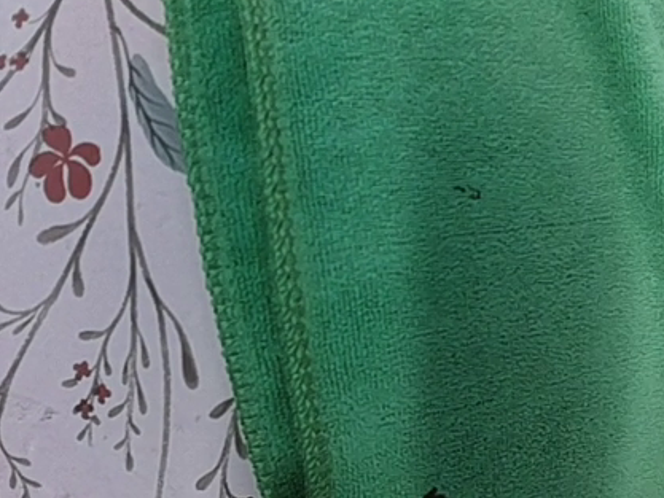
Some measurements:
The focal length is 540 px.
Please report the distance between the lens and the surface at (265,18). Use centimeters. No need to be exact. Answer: 10 cm
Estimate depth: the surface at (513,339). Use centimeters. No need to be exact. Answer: 12 cm
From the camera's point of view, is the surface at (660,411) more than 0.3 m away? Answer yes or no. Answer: no
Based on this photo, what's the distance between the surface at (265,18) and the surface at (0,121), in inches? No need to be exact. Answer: 2 in
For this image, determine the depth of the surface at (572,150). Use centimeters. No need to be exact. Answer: 12 cm
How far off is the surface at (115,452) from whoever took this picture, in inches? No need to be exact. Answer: 4 in
